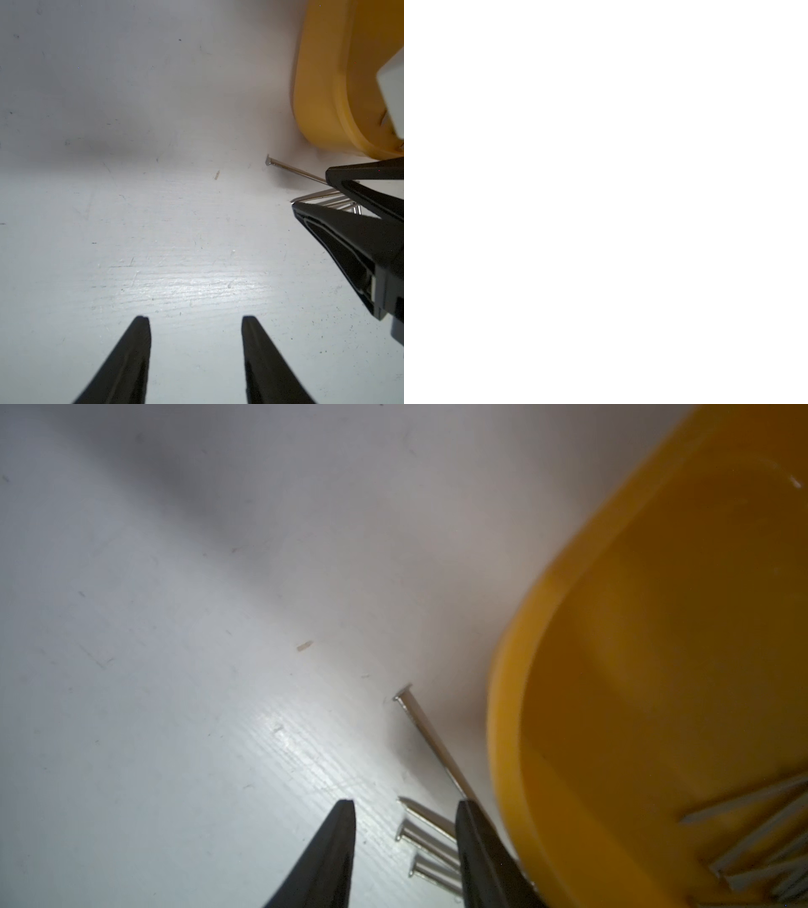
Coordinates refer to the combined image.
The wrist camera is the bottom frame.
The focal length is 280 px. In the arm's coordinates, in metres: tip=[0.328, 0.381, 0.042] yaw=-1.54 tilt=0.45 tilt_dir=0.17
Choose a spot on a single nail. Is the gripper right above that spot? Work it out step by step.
Single nail: pixel (430, 736)
Spot straight below the gripper: (410, 777)
Gap right in the image ≈ 0.008 m
Gap up in the image ≈ 0.018 m
Image right, in the arm's axes = (cos(yaw), sin(yaw)) = (cos(-1.54), sin(-1.54)) = (0.031, -1.000)
Image up, in the arm's axes = (-sin(yaw), cos(yaw)) = (1.000, 0.031)
Move = gap right × image right + gap up × image up = 0.008 × (0.031, -1.000) + 0.018 × (1.000, 0.031) = (0.018, -0.007) m
Target = tip + move = (0.328, 0.381) + (0.018, -0.007) = (0.346, 0.374) m
Length of the move = √(0.018² + (-0.007)²) = 0.019 m
Lined up (within 0.02 m)? 0.019 < 0.02, so yes
